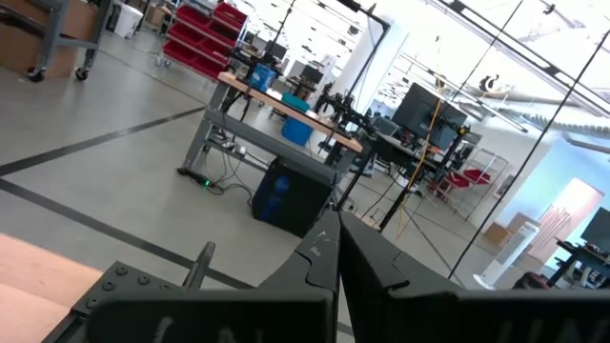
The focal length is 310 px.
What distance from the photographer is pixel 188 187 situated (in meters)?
2.238

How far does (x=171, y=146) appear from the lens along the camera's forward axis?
268.7 centimetres

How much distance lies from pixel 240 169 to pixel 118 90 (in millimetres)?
1614

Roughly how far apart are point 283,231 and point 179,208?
778mm

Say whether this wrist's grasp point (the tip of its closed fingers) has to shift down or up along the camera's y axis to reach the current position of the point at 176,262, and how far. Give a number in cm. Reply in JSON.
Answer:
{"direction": "down", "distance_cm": 42.2}

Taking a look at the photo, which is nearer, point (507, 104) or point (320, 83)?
point (320, 83)

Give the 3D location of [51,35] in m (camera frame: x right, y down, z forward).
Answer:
(-1.939, -1.054, 2.320)

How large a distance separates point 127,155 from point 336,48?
2.713 m

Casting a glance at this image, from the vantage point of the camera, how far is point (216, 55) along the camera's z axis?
4682 millimetres

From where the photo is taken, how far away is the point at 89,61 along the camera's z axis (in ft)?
9.526

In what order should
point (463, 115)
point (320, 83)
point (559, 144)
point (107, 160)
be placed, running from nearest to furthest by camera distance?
point (107, 160)
point (463, 115)
point (320, 83)
point (559, 144)

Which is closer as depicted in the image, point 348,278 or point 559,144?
point 348,278

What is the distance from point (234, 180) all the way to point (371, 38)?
5.990 ft

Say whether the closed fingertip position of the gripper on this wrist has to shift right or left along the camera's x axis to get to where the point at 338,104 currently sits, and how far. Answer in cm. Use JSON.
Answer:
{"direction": "right", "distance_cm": 25.7}

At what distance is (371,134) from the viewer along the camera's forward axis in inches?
107.49

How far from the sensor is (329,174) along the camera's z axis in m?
2.419

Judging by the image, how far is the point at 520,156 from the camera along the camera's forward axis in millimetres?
4966

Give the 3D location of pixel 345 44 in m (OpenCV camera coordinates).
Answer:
(0.462, -1.587, 3.749)

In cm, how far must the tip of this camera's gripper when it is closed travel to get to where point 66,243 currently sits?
162.6

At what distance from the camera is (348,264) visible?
8.7 cm

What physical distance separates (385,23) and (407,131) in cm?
101.4

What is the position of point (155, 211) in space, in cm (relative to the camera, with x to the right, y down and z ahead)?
(-89.4, 21.5, 181.3)

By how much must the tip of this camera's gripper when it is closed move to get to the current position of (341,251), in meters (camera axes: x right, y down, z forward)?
(0.000, 0.003, -0.022)

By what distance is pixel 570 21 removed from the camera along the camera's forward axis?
10.758ft

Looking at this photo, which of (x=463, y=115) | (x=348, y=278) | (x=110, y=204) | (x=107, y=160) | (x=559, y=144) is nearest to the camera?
(x=348, y=278)

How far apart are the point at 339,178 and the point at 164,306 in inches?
99.61
